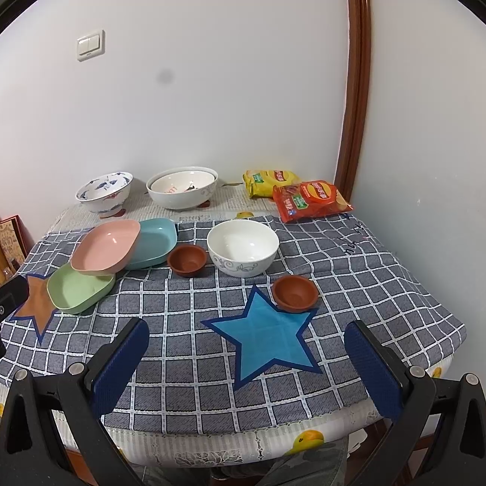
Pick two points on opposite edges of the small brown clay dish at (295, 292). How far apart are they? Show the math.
True span ≈ 7.1 cm
Edges: (272, 294), (318, 294)
Apparent span = 318 − 272 = 46 px
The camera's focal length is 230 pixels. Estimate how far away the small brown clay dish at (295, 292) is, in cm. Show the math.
Distance from the camera = focal length × true span / apparent span = 230 × 7.1 / 46 = 35.5 cm
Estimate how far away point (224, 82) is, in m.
0.522
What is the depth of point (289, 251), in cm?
45.6
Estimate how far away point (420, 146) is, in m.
0.408
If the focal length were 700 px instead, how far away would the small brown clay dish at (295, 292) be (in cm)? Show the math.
Distance from the camera = focal length × true span / apparent span = 700 × 7.1 / 46 = 108.0 cm
